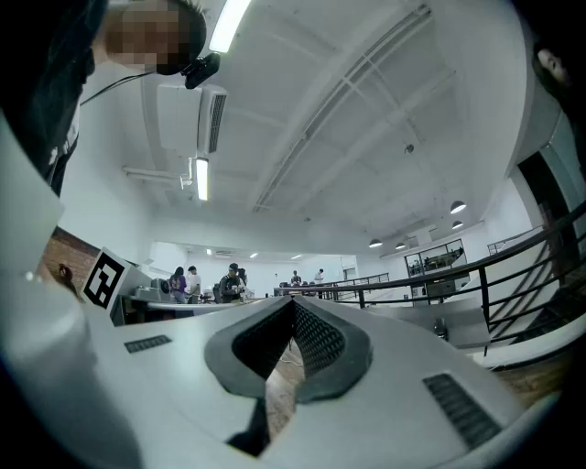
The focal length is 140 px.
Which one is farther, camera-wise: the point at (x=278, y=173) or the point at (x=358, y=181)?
point at (x=358, y=181)

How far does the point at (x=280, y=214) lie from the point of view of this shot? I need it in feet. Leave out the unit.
16.1

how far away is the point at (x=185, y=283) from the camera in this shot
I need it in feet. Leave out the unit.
10.0

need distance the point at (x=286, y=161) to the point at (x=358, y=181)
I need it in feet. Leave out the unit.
7.4

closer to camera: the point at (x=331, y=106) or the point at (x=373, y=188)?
point at (x=331, y=106)

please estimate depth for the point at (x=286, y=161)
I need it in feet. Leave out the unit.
8.9

